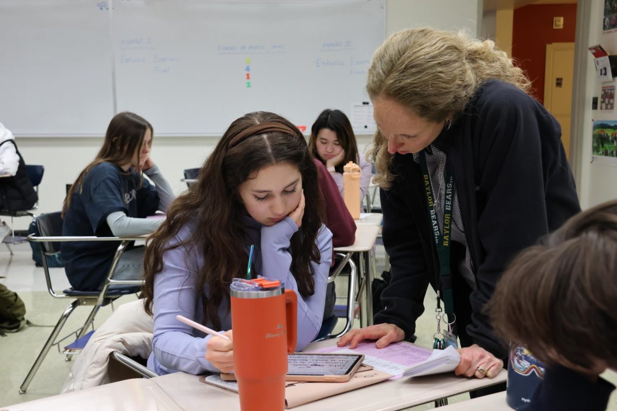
<question>Edge to edge, how wide is the white pencil seen at 200,327 in centimetres?</question>
<answer>roughly 1 cm</answer>
<question>From where this photo was taken, how far away is the orange water bottle seen at 351,188 in centimetres?</question>
<answer>roughly 373 cm</answer>
<question>distance the white paper seen at 436,363 and the white pencil seen at 200,327
[centimetres]</question>
<answer>roughly 43 cm</answer>
<question>Hey, which is nearer the camera, the white pencil seen at 200,327 or the brown headband?</question>
<answer>the white pencil</answer>
<question>How long would the orange water bottle seen at 351,188 be if I held it up to a ruler in centimetres?</question>
<answer>roughly 23 cm</answer>
